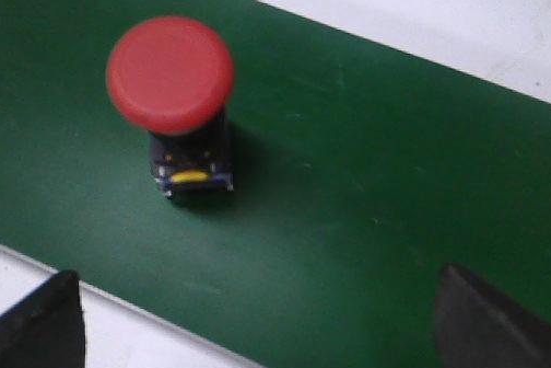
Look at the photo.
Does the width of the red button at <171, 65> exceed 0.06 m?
no
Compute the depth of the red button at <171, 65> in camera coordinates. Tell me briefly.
The camera is 0.160 m from the red button at <171, 65>.
